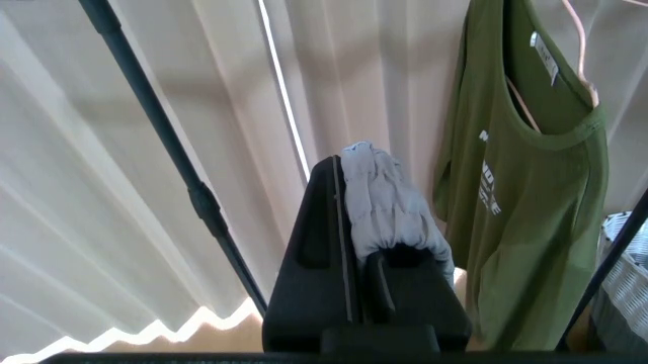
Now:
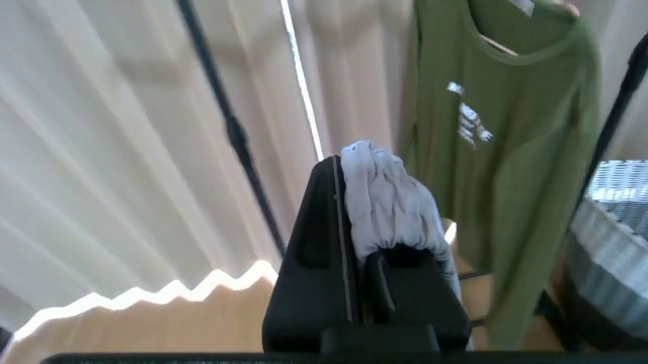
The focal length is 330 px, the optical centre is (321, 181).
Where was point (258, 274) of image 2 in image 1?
[247, 312]
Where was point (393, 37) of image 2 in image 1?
[397, 70]
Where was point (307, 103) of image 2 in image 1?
[298, 142]
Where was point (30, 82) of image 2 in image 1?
out of view
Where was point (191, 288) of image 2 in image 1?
[174, 330]
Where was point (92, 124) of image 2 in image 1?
[49, 168]
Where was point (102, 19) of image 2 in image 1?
[49, 53]
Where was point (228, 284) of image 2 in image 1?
[214, 323]
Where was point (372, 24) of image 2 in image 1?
[372, 56]
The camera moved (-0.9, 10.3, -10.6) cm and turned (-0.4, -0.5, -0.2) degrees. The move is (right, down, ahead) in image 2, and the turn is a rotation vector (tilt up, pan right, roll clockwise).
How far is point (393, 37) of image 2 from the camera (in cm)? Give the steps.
In image 1: (397, 70)
Lens distortion: small
Corrected for the turn = (397, 70) rotated by (0.4, 0.5, 0.2) degrees = (401, 67)
Parallax in y = 67 - 37 = 30 px
Pixels from centre = 67 - 181 = -114 px
Depth = (focal length · move down - pixels from centre · move ahead) / parallax = (330 · 10.3 - (-114) · (-10.6)) / 30 = (3399 - 1208.4) / 30 = 2190.6 / 30 = 73.0 cm
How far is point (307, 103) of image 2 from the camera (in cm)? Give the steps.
In image 1: (298, 142)
Lens distortion: small
Corrected for the turn = (298, 142) rotated by (0.4, 0.5, 0.2) degrees = (301, 140)
Parallax in y = 140 - 103 = 37 px
Pixels from centre = 140 - 181 = -41 px
Depth = (focal length · move down - pixels from centre · move ahead) / parallax = (330 · 10.3 - (-41) · (-10.6)) / 37 = (3399 - 434.6) / 37 = 2964.4 / 37 = 80.1 cm
